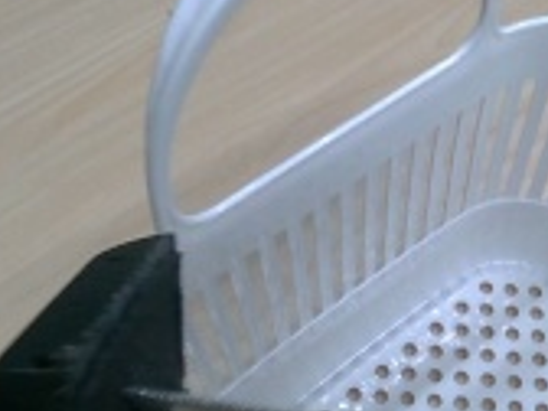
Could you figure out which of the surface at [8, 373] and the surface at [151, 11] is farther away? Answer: The surface at [151, 11].
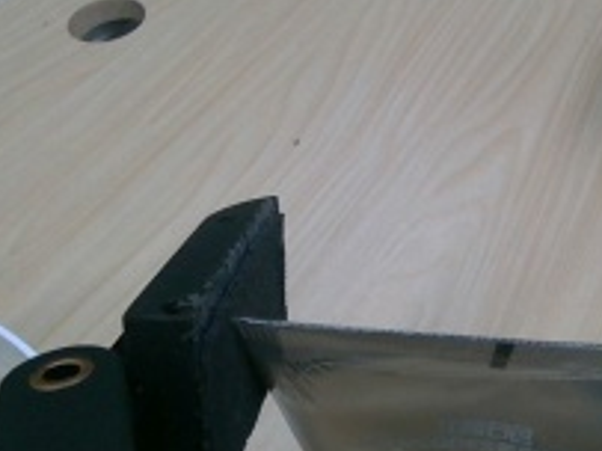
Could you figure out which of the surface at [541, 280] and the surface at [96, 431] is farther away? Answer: The surface at [541, 280].
